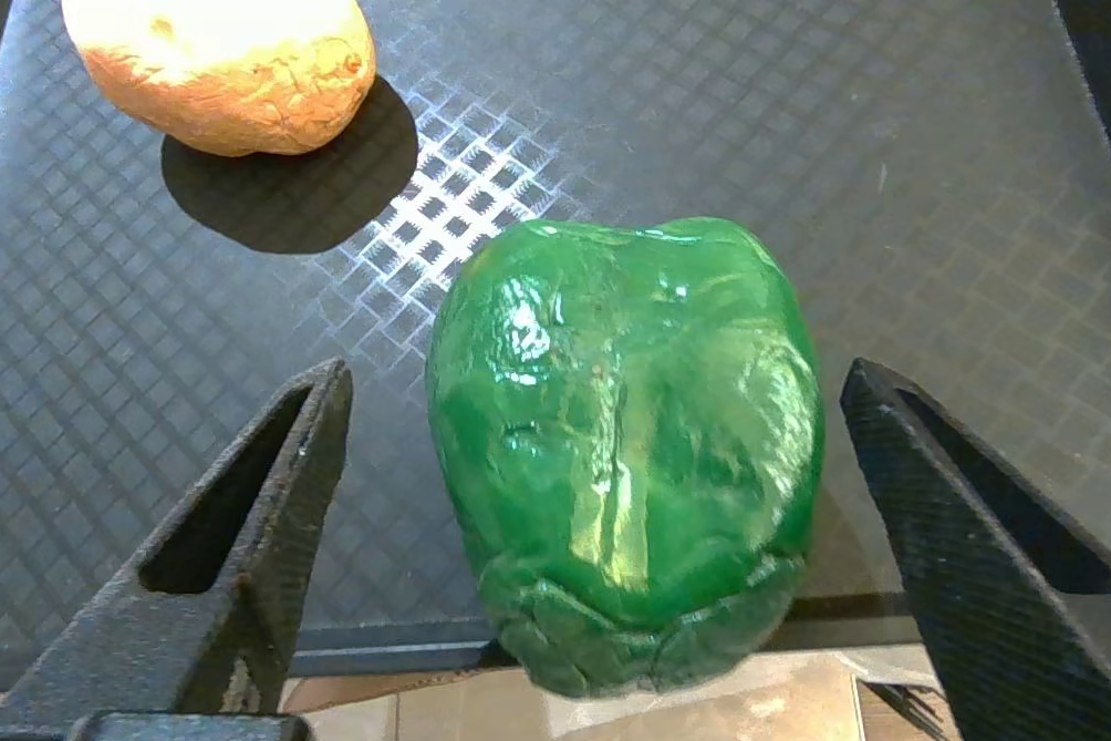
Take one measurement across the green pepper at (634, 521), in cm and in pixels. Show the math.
Real size ≈ 8.3 cm
Edge pixels: (609, 227), (649, 690)
Apparent size = √((649 − 609)² + (690 − 227)²) = 465 px
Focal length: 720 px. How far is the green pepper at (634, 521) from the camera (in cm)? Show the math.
Distance = focal length × real size / apparent size = 720 × 8.3 / 465 = 12.9 cm
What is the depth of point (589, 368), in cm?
12.2
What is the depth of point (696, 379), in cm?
12.0
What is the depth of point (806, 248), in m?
0.195
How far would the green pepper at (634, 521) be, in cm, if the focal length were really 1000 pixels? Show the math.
Distance = focal length × real size / apparent size = 1000 × 8.3 / 465 = 17.8 cm
